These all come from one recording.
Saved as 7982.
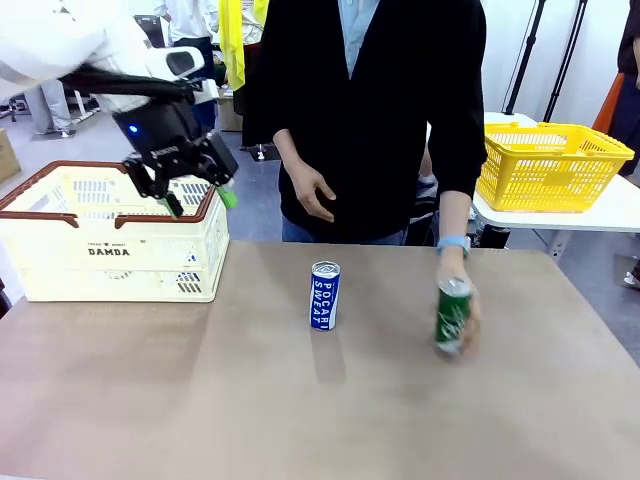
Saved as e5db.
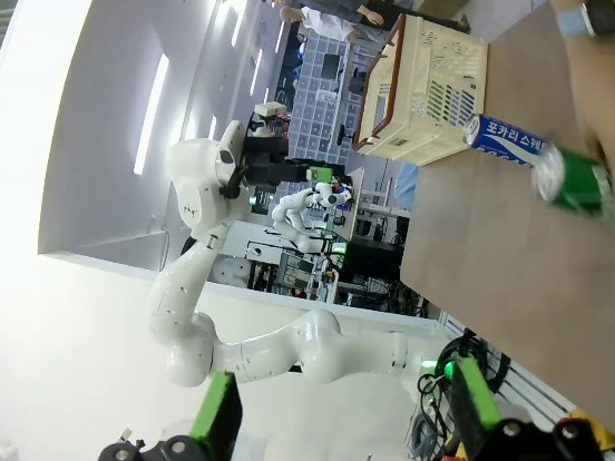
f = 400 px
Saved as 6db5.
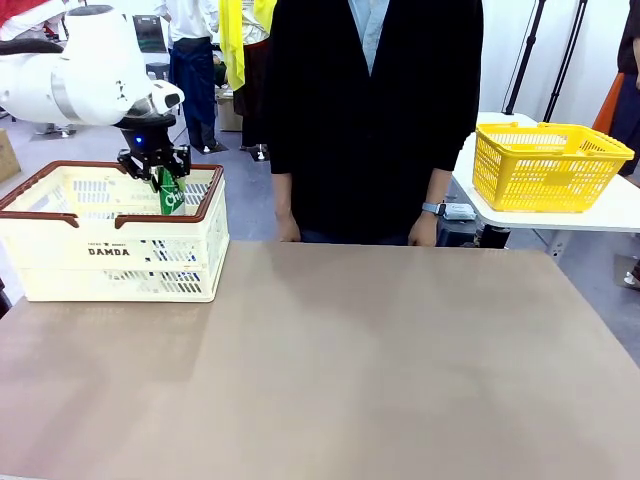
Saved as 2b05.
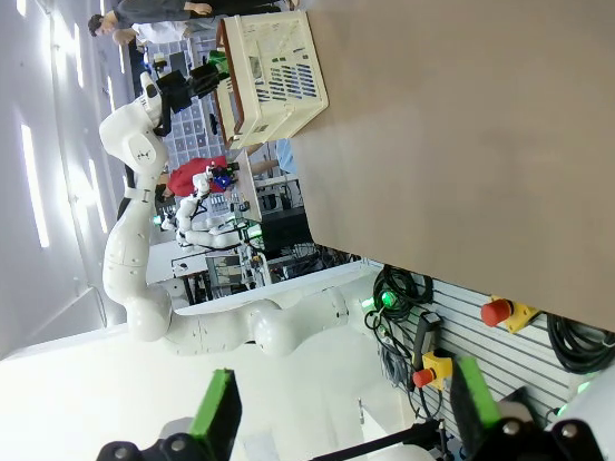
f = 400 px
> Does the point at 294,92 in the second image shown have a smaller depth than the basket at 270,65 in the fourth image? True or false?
False
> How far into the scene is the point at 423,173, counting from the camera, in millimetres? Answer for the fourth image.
~570 millimetres
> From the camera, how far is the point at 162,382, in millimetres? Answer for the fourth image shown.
~1862 millimetres
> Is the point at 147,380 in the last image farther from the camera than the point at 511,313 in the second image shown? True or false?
True
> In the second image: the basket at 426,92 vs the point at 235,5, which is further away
The point at 235,5
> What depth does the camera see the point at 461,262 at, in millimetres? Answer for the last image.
~532 millimetres
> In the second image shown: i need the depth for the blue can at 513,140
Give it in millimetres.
~482 millimetres
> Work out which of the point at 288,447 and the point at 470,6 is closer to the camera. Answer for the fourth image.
The point at 470,6
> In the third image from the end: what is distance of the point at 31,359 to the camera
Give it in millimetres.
~1855 millimetres
